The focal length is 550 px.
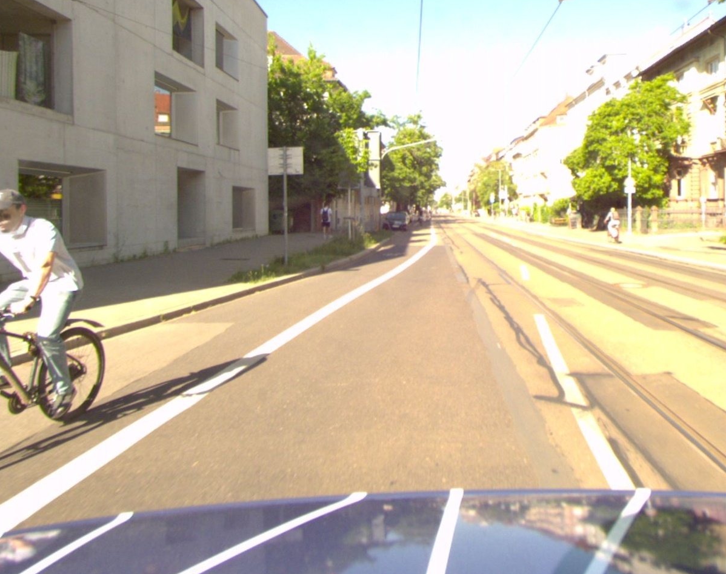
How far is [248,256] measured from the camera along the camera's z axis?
805 inches

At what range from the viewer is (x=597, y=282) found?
11.4 m

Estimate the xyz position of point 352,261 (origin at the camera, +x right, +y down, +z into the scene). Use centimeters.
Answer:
(-22, -89, 1861)

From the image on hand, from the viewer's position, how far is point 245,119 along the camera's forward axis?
2724 cm

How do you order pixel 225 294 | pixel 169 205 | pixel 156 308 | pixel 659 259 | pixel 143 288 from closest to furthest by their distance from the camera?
pixel 156 308 → pixel 225 294 → pixel 143 288 → pixel 659 259 → pixel 169 205

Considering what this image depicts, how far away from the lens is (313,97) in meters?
33.8

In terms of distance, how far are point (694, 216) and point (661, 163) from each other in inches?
181

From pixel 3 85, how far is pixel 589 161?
107ft

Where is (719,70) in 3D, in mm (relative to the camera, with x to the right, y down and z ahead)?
(23101, -13921, 31048)

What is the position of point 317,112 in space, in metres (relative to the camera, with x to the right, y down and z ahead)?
(-2.78, -11.30, 35.56)

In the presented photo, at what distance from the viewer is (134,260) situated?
59.7 feet

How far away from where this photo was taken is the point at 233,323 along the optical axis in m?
9.60

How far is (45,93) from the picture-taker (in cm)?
1510

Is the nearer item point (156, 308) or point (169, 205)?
point (156, 308)

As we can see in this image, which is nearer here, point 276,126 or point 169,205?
point 169,205

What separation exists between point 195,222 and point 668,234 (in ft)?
79.6

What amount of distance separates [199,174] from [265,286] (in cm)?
1162

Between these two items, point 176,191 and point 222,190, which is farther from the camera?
point 222,190

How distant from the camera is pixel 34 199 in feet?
59.6

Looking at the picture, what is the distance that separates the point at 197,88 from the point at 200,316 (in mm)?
14555

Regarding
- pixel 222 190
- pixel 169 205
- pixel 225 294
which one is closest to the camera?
pixel 225 294

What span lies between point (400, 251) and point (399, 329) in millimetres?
14466

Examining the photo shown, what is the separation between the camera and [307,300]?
451 inches
